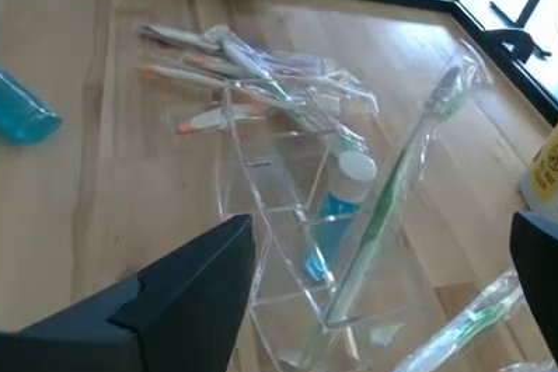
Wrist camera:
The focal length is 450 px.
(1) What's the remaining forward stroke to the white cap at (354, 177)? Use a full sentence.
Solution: The white cap at (354, 177) lies ahead of the gripper tips, along the gripper axis, by 13.0 cm.
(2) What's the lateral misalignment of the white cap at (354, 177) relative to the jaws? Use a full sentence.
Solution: Lining my fingers up with the white cap at (354, 177) takes a sideways move of 0.8 cm to the left.
